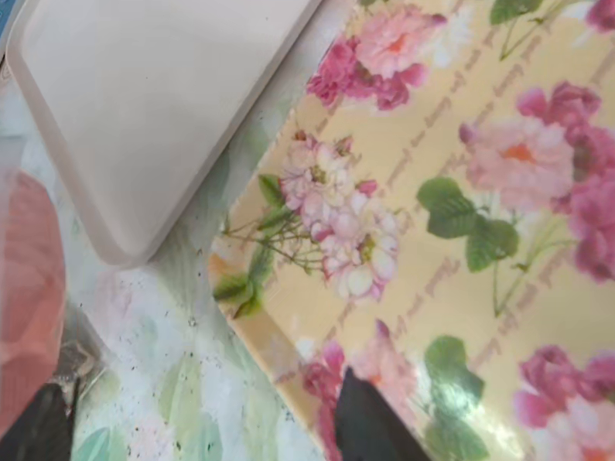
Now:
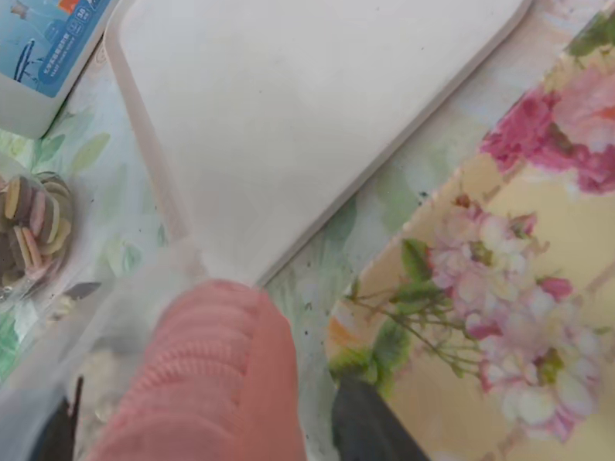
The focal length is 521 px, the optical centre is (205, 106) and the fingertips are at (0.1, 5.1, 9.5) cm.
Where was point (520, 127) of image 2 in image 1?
[333, 68]
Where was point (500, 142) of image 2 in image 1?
[321, 83]
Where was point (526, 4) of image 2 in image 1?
out of view
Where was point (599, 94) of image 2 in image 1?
[387, 33]
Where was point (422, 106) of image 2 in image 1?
[266, 65]
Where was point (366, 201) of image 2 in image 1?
[235, 154]
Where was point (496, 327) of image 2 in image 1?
[331, 229]
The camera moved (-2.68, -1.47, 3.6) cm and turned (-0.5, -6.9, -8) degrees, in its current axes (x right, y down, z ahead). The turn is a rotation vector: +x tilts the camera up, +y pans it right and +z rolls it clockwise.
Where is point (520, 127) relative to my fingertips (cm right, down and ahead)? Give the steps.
Match in image 1: (333, 68)
Lens distortion: small
Corrected for the turn = (333, 68) rotated by (0.5, 6.9, 8) degrees = (406, 85)
Disparity in x = 406 - 520 = -114 px
Pixels from centre = 406 - 205 = 201 px
Depth = (focal length × move right - pixels from centre × move ahead) / disparity = (521 × (-2.68) - 201 × 3.6) / (-114) = (-1396.28 - 723.6) / (-114) = -2119.88 / (-114) = 18.6 cm
Right of the camera = (x - centre x) × depth / focal length = (520 - 205) × 18.6 / 521 = 11.2 cm
Down from the camera = (y - centre y) × depth / focal length = (127 - 106) × 18.6 / 521 = 0.7 cm
Offset = (right, down, depth) - fingertips = (11.2, 0.7, 18.6) - (0.1, 5.1, 9.5) = (11.1, -4.4, 9.1) cm
Between the fingers? no
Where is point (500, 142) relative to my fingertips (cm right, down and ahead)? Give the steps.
Match in image 1: (321, 83)
Lens distortion: small
Corrected for the turn = (321, 83) rotated by (0.5, 6.9, 8) degrees = (391, 99)
Disparity in x = 391 - 500 = -109 px
Pixels from centre = 391 - 205 = 186 px
Depth = (focal length × move right - pixels from centre × move ahead) / disparity = (521 × (-2.68) - 186 × 3.6) / (-109) = (-1396.28 - 669.6) / (-109) = -2065.88 / (-109) = 19.0 cm
Right of the camera = (x - centre x) × depth / focal length = (500 - 205) × 19.0 / 521 = 10.8 cm
Down from the camera = (y - centre y) × depth / focal length = (142 - 106) × 19.0 / 521 = 1.3 cm
Offset = (right, down, depth) - fingertips = (10.8, 1.3, 19.0) - (0.1, 5.1, 9.5) = (10.7, -3.8, 9.5) cm
Between the fingers? no
